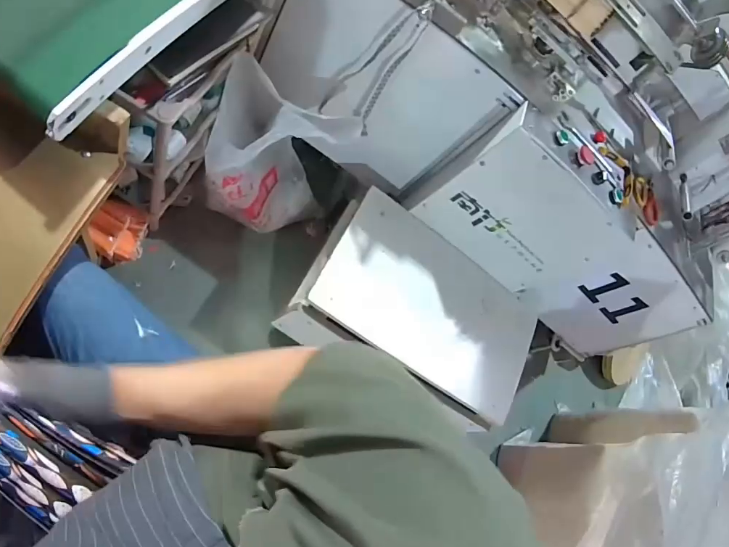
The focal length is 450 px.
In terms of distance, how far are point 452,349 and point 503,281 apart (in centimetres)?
24.2

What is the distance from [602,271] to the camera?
1.01 m

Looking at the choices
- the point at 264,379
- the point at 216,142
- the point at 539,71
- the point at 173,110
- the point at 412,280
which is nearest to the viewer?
the point at 264,379

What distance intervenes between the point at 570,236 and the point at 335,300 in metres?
0.53

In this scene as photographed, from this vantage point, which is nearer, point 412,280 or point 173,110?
point 173,110

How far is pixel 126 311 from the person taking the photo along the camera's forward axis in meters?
0.48

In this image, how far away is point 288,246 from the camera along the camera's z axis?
1214 millimetres

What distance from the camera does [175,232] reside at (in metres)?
1.04

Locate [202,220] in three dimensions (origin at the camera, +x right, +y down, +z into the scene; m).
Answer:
(-0.417, -0.133, 1.084)

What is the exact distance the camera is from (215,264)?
106.3cm

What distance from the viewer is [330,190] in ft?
4.16

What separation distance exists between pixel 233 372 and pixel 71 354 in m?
0.28

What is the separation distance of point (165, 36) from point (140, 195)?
54.3cm

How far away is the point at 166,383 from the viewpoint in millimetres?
314

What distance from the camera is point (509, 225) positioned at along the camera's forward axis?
948 millimetres

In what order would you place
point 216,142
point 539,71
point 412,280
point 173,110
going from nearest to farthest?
point 173,110, point 216,142, point 539,71, point 412,280

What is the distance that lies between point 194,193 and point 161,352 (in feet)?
2.32

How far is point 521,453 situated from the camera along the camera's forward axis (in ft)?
4.18

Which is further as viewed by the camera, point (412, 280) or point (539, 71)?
point (412, 280)

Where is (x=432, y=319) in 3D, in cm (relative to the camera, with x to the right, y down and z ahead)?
(15.8, 10.7, 101.9)

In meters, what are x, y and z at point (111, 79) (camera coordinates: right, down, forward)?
(-0.286, -0.221, 0.415)

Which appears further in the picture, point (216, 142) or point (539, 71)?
point (539, 71)

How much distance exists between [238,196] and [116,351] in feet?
1.52
